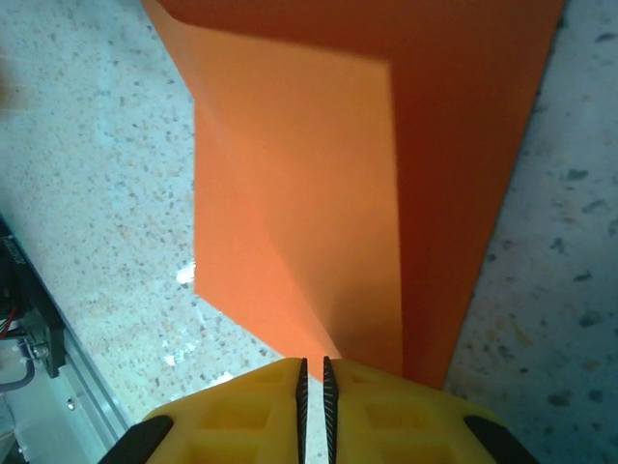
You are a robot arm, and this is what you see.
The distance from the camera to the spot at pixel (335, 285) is 3 inches.
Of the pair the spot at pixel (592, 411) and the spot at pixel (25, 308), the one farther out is the spot at pixel (25, 308).
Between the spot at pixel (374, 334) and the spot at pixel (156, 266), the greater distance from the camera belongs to the spot at pixel (156, 266).
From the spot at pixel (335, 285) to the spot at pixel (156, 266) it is 4 inches.
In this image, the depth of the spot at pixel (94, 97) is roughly 7 inches.
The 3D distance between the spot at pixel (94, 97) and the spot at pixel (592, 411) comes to 8 inches.
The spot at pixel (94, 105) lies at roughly 7 inches from the camera.
